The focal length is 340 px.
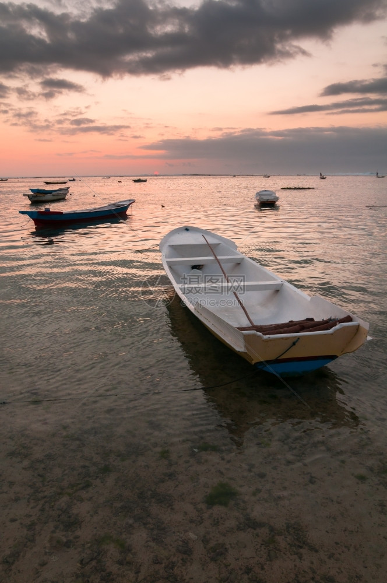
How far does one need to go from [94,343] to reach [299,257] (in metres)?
10.3

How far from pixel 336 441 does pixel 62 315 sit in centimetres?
678

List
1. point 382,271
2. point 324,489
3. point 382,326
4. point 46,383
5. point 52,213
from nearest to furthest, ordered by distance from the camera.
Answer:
point 324,489, point 46,383, point 382,326, point 382,271, point 52,213

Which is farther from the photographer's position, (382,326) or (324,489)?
(382,326)

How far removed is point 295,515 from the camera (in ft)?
11.3

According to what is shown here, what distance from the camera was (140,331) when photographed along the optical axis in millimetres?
7758

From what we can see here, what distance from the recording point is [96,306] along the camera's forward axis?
9.20m

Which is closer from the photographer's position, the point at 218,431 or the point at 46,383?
the point at 218,431

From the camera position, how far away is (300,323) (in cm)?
568

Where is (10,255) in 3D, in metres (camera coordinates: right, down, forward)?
(-8.54, -1.70, 15.80)

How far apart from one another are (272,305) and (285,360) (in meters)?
2.59

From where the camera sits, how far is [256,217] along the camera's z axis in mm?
29453

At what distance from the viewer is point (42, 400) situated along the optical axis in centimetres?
528

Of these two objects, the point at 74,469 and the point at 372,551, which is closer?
the point at 372,551

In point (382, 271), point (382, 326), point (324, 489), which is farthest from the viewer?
point (382, 271)

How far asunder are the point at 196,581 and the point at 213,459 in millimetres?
1364

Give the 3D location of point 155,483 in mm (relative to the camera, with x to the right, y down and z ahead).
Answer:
(-433, 2169, 3830)

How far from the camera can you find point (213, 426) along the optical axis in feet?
15.6

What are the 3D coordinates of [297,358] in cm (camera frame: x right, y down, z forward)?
(160, 104, 520)

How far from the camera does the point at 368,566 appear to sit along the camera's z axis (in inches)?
117

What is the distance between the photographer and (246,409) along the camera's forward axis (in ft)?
16.7

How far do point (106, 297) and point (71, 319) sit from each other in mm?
1783

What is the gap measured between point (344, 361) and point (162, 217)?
88.0 ft
